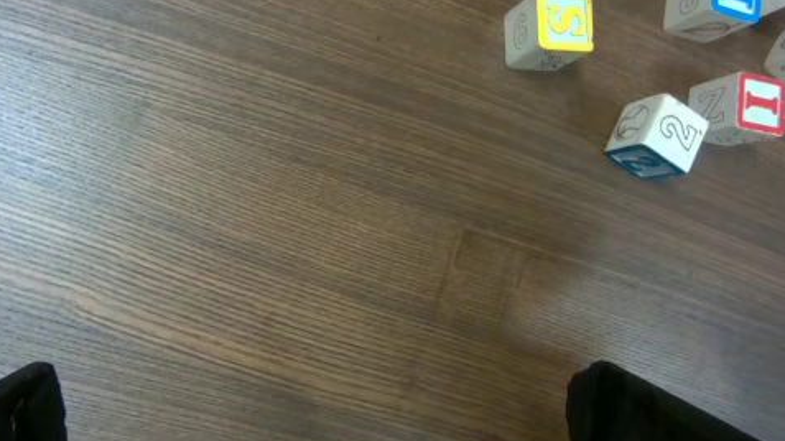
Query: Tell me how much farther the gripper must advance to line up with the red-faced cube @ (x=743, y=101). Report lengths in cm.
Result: roughly 19.6 cm
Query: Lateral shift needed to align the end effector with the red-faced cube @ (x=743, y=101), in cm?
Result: right: 21.4 cm
